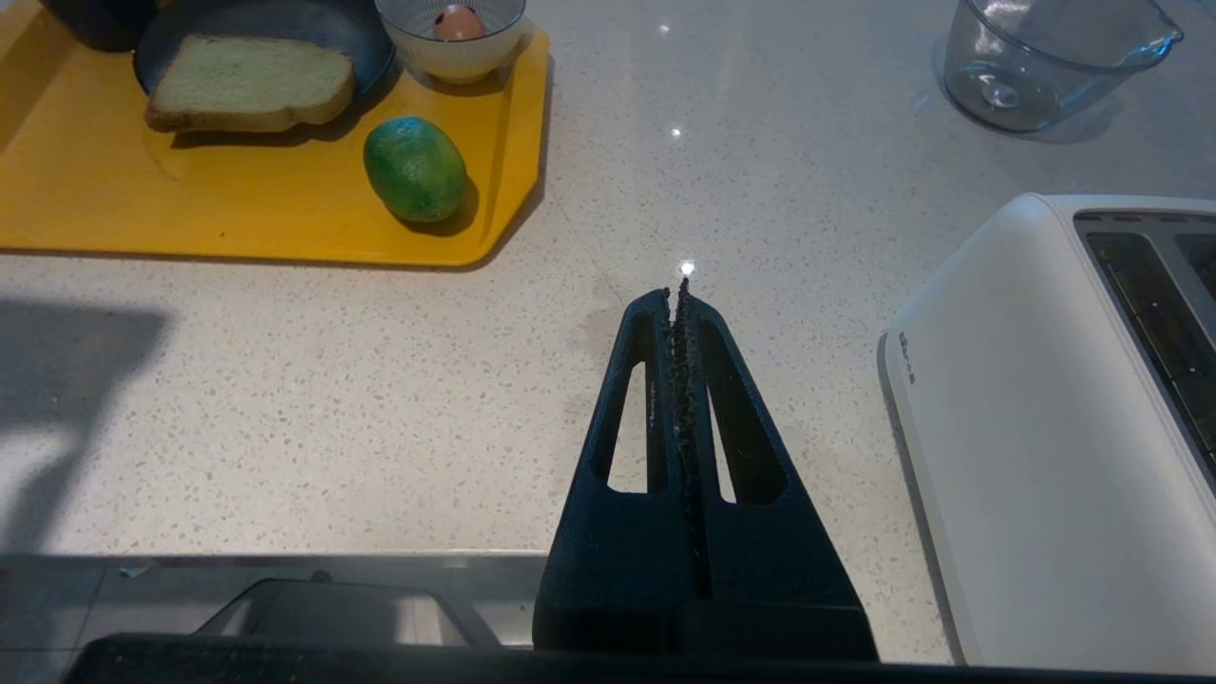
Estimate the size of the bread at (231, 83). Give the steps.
Physical size ~ 13.8 cm
Edges: (157, 83), (354, 83)
Apparent size = 354 - 157 = 197 px
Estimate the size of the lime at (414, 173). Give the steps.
Physical size ~ 6.5 cm
Edges: (414, 118), (414, 220)
Apparent size = 220 - 118 = 102 px
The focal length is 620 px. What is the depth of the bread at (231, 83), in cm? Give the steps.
Depth = focal length * physical size / apparent size = 620 * 13.8 / 197 = 43.4 cm
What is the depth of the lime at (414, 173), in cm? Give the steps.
Depth = focal length * physical size / apparent size = 620 * 6.5 / 102 = 39.5 cm
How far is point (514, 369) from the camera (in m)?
0.378
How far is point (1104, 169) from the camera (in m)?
0.486
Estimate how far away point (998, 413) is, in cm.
27.9
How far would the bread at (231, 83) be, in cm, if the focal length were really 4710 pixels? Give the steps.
Depth = focal length * physical size / apparent size = 4710 * 13.8 / 197 = 329.9 cm
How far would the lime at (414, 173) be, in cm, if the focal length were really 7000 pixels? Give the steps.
Depth = focal length * physical size / apparent size = 7000 * 6.5 / 102 = 446.1 cm
